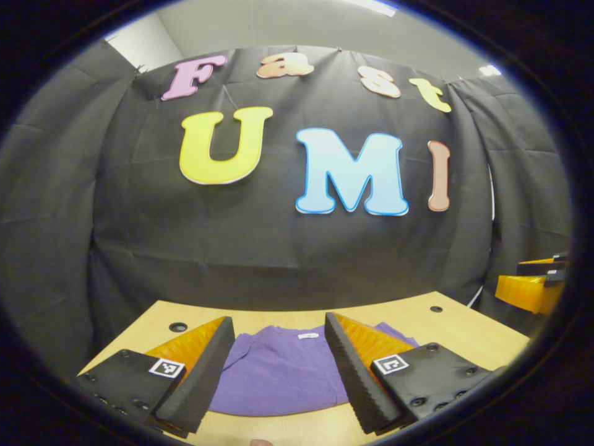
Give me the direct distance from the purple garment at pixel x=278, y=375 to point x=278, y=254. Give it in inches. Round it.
about 16 inches

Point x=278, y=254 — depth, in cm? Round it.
about 60 centimetres

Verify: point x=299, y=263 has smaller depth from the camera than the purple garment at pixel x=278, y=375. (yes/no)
no

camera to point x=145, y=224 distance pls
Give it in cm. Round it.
about 56 centimetres

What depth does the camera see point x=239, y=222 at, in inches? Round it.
about 23 inches

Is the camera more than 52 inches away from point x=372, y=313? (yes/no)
no

